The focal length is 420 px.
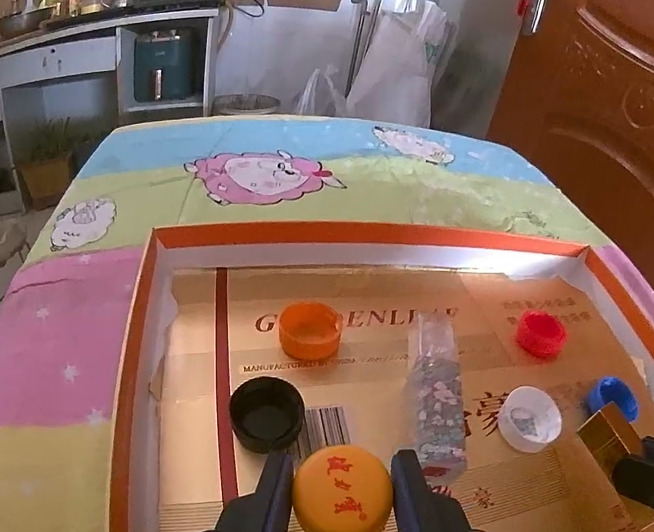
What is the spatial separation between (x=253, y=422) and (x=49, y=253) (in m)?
0.198

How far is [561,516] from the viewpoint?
0.446 ft

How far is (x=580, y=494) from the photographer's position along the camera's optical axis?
0.473 ft

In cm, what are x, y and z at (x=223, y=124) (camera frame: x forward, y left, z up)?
(45.1, 11.8, 16.7)

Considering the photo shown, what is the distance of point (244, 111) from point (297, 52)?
0.425 metres

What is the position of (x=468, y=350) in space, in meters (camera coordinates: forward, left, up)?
(0.206, -0.075, -0.043)

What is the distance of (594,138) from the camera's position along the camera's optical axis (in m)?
0.648

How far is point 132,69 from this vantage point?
1.333 metres

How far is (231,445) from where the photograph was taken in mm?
151

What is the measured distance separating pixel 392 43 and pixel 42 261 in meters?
1.371

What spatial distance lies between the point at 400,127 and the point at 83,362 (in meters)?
0.465

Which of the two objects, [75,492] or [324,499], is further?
[75,492]

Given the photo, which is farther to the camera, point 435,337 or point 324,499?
point 435,337

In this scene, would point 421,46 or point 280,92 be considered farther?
point 280,92

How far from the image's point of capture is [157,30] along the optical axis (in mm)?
1288

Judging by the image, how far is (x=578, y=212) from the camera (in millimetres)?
422

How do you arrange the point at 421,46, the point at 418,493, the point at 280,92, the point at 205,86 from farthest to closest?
the point at 280,92, the point at 205,86, the point at 421,46, the point at 418,493

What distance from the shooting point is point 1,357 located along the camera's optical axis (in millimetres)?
166

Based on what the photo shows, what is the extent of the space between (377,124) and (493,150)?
0.165 meters

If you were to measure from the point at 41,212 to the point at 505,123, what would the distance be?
1710 mm

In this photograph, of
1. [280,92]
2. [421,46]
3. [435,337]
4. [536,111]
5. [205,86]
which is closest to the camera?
[435,337]

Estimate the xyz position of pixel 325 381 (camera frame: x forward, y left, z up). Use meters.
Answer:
(0.182, 0.001, -0.052)

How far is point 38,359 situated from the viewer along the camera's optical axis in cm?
17.0
